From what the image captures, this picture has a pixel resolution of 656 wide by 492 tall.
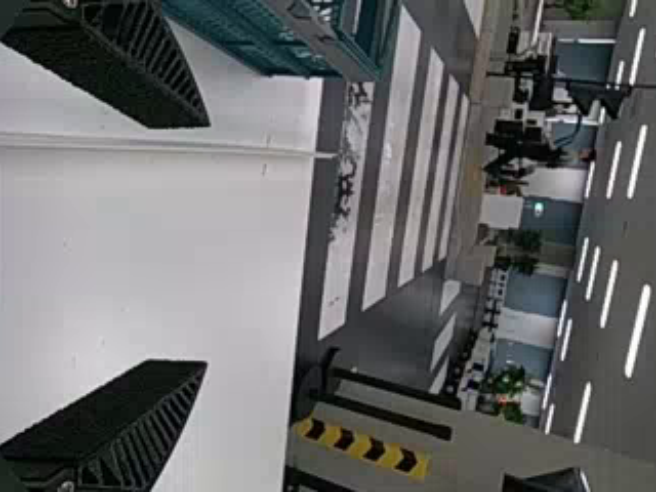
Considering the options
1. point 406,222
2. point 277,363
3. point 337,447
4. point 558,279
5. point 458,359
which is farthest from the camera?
point 558,279

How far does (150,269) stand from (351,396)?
2904 millimetres

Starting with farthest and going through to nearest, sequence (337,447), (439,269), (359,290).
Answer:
(439,269) → (359,290) → (337,447)

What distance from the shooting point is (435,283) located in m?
6.065

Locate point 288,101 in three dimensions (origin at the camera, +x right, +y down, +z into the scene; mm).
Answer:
(-55, -206, 638)

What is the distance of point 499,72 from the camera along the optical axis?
243.90 inches

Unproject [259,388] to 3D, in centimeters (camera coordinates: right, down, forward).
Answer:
(-10.4, 22.0, 69.9)

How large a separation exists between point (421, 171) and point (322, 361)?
7.388 feet

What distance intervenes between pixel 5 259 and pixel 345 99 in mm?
2371

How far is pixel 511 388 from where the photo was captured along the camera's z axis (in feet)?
32.615

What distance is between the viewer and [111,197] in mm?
414

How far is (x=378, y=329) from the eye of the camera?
395.2 centimetres

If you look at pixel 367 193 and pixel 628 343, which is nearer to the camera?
pixel 367 193

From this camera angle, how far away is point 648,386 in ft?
15.589

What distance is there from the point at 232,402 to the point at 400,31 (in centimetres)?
311.5

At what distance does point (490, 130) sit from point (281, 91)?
25.120 feet

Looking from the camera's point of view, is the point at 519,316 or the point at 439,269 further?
the point at 519,316

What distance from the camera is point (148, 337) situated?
481 mm

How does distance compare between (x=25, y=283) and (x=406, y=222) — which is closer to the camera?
(x=25, y=283)

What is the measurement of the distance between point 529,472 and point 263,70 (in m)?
2.659

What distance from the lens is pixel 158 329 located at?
0.493m

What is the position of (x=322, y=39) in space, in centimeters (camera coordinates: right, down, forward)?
(-0.4, -19.1, 41.1)

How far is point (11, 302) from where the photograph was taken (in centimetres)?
35.2
